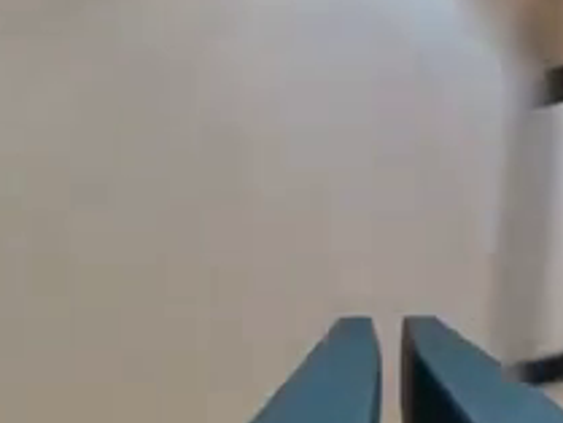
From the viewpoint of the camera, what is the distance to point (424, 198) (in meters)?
0.402

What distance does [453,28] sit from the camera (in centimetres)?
50.2

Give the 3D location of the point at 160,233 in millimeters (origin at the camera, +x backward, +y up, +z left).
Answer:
(-408, -10, 55)

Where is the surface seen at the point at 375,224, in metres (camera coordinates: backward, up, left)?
(-0.395, -0.006, -0.043)

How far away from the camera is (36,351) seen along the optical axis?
36.6cm

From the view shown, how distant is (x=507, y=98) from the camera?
448 millimetres

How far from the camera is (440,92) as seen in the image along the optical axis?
45.9cm

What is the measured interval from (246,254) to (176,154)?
83 mm

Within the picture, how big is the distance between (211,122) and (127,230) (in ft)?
0.273

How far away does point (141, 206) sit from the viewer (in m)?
0.424

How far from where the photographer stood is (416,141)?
1.418 feet

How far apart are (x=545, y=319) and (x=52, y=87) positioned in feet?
1.009

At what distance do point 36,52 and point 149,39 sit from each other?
6.9 centimetres

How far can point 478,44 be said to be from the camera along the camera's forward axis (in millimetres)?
488

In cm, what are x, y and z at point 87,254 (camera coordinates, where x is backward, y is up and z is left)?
(-40.3, -2.0, 8.7)

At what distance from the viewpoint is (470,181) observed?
406 mm
